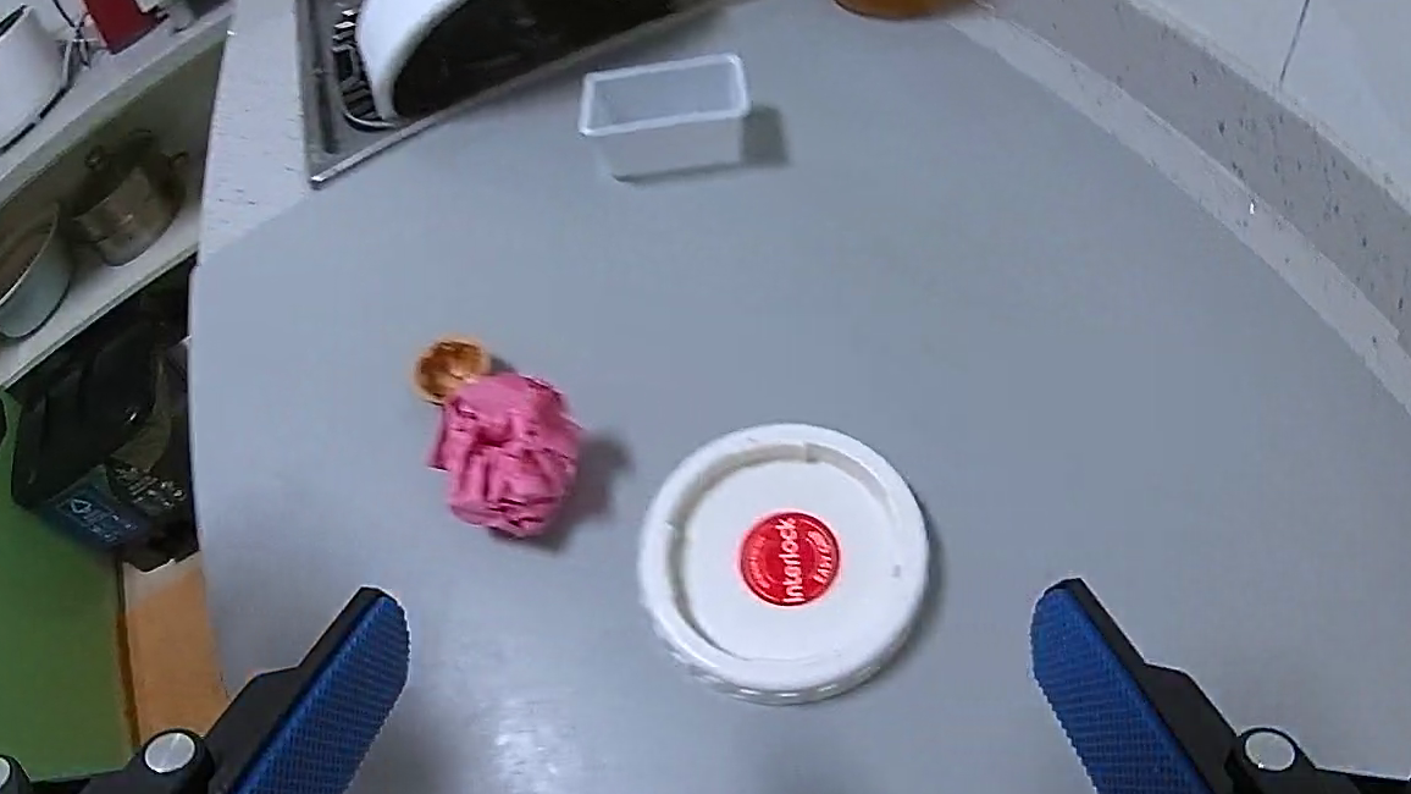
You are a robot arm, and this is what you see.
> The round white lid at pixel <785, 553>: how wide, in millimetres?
My estimate is 94 mm.
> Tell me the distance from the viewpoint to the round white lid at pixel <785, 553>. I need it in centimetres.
Close to 24.4 cm.
